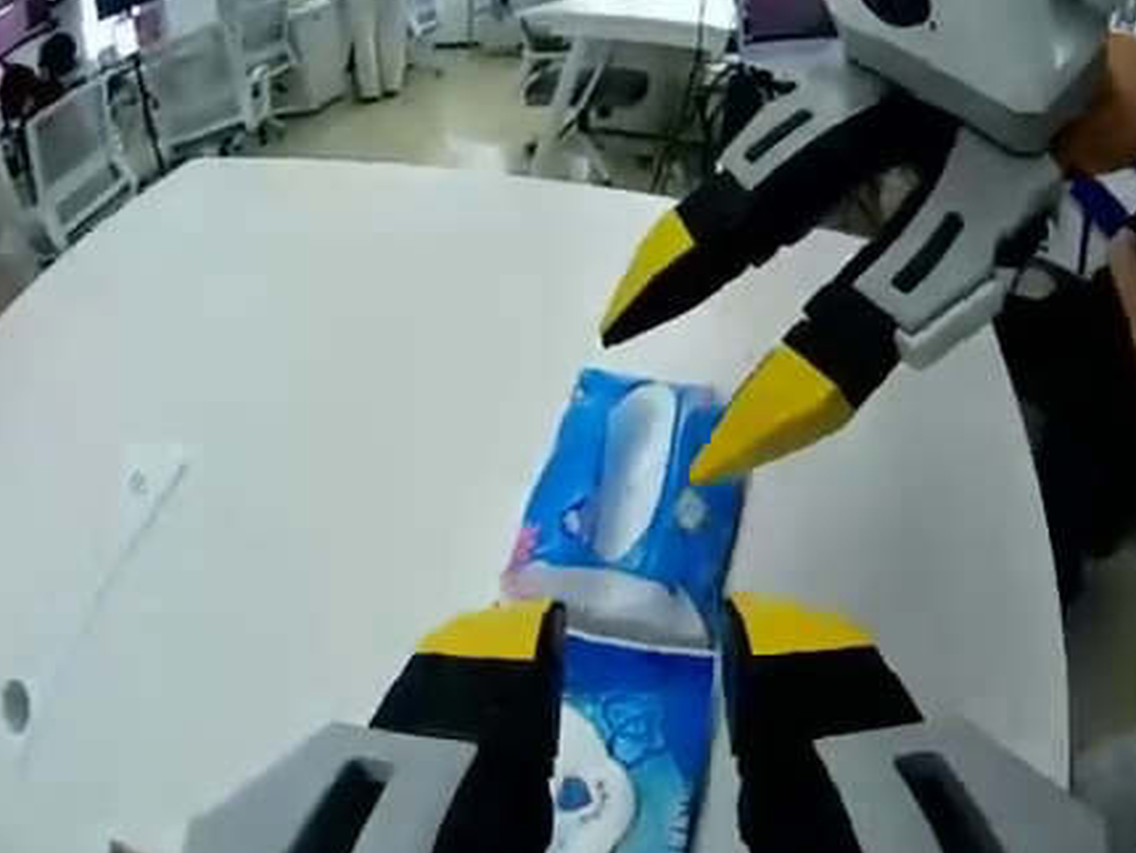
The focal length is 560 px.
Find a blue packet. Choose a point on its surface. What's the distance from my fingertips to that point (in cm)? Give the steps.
Where the fingertips would meet: pixel (636, 569), depth ~ 12.4 cm
Blue packet: pixel (622, 542), depth ~ 22.8 cm
Ahead = object depth - fingertip depth = 22.8 - 12.4 = 10.4 cm
Right of the fingertips ~ -0.8 cm
Down from the fingertips ~ 3.0 cm
Distance = sqrt(ahead**2 + right**2 + down**2) = sqrt(10.4**2 + (-0.8)**2 + 3.0**2) = 10.9 cm
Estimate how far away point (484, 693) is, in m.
0.072
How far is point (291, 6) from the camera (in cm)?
265.3
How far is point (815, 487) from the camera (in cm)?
31.6
